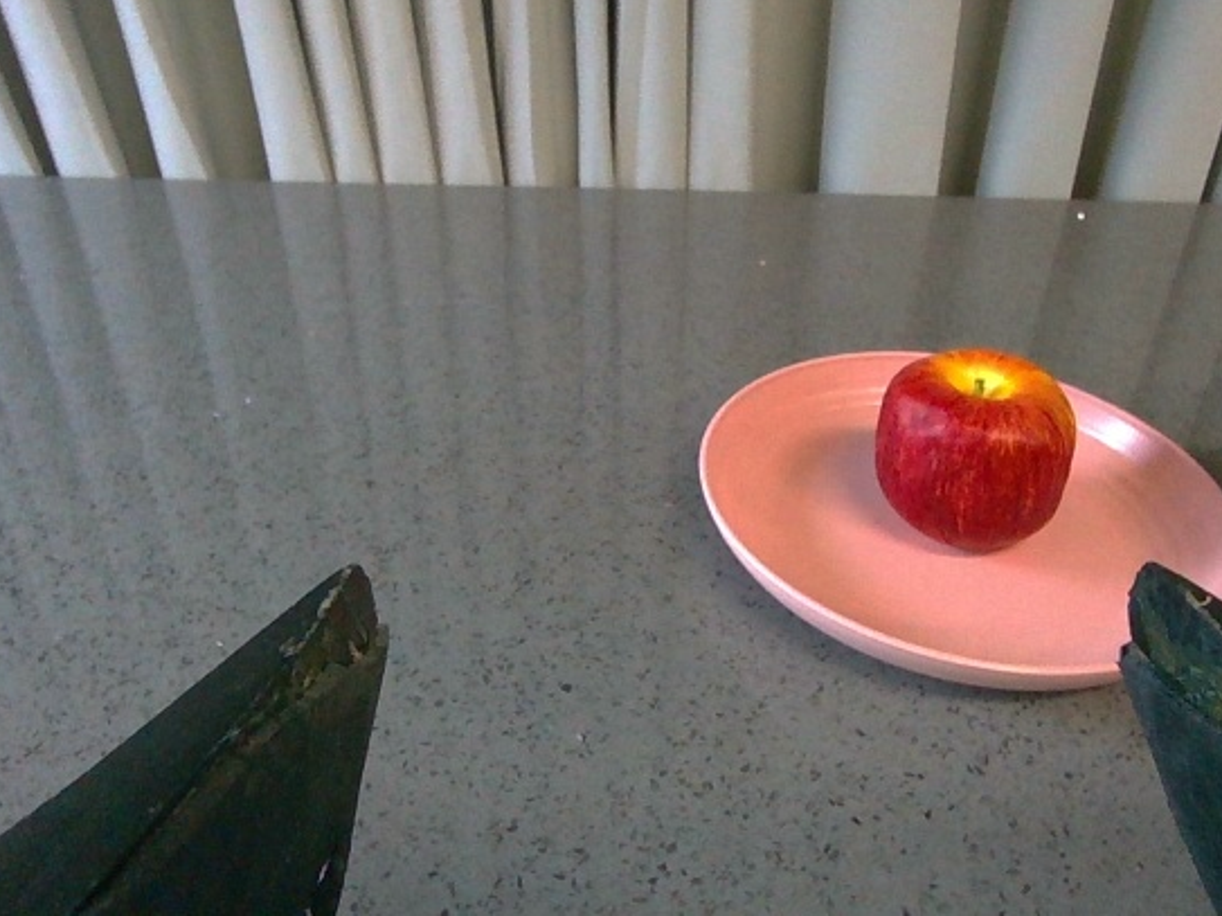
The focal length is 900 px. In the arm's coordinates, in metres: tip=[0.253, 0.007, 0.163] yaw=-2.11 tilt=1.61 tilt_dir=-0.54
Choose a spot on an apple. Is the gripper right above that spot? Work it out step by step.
Apple: at (975, 421)
Going straight down, the gripper lands: below the picture
Error right in the picture ≈ 0.102 m
Error up in the picture ≈ 0.184 m
Picture right, in the arm's axes = (cos(yaw), sin(yaw)) = (cos(-2.11), sin(-2.11)) = (-0.513, -0.858)
Picture up, in the arm's axes = (-sin(yaw), cos(yaw)) = (0.858, -0.513)
Move = error right * picture right + error up * picture up = 0.102 * (-0.513, -0.858) + 0.184 * (0.858, -0.513) = (0.106, -0.182) m
Target = tip + move = (0.253, 0.007) + (0.106, -0.182) = (0.359, -0.175) m
Distance to move = sqrt(0.106^2 + (-0.182)^2) = 0.211 m
Lined up (within 0.02 m)? 0.211 >= 0.02, so no
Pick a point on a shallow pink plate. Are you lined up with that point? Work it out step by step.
Shallow pink plate: at (1029, 617)
Going straight down, the gripper lands: below the picture
Error right in the picture ≈ 0.126 m
Error up in the picture ≈ 0.157 m
Picture right, in the arm's axes = (cos(yaw), sin(yaw)) = (cos(-2.11), sin(-2.11)) = (-0.513, -0.858)
Picture up, in the arm's axes = (-sin(yaw), cos(yaw)) = (0.858, -0.513)
Move = error right * picture right + error up * picture up = 0.126 * (-0.513, -0.858) + 0.157 * (0.858, -0.513) = (0.070, -0.189) m
Target = tip + move = (0.253, 0.007) + (0.070, -0.189) = (0.323, -0.182) m
Distance to move = sqrt(0.070^2 + (-0.189)^2) = 0.202 m
Lined up (within 0.02 m)? 0.202 >= 0.02, so no
